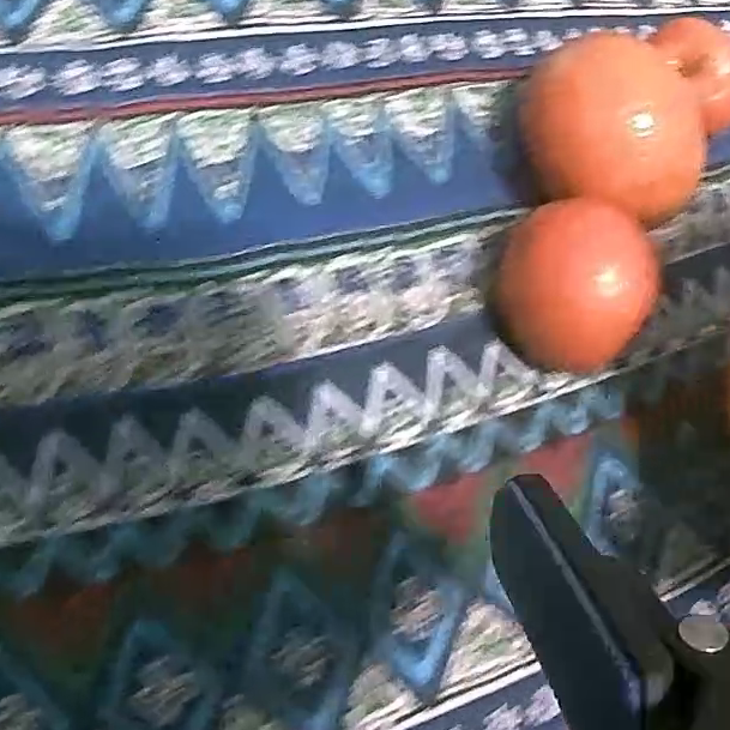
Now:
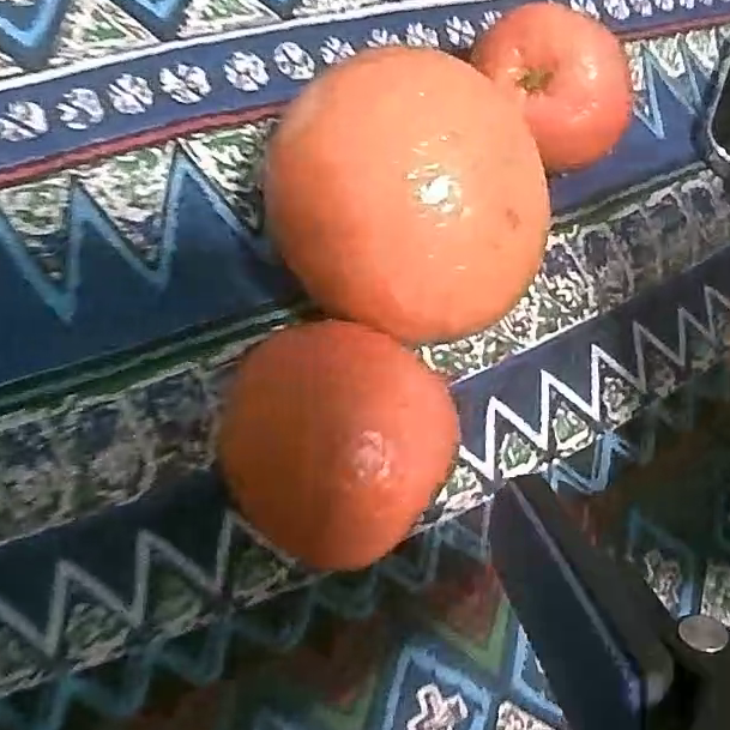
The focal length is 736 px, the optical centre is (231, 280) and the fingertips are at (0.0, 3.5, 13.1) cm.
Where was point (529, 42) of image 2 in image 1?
[684, 44]
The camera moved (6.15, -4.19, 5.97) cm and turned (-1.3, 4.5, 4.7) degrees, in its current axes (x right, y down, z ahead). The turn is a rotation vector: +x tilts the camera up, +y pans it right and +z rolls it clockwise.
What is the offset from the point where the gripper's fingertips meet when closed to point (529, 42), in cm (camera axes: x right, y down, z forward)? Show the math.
Match in image 1: (684, 44)
Lens distortion: too large to triangulate
Depth: about 16.4 cm
Right of the camera: about 7.3 cm
Down from the camera: about -5.9 cm
Offset = (right, down, depth) - fingertips = (7.3, -5.9, 16.4) - (0.0, 3.5, 13.1) = (7.3, -9.4, 3.3) cm
If I closed now, would that point be between the fingertips? no
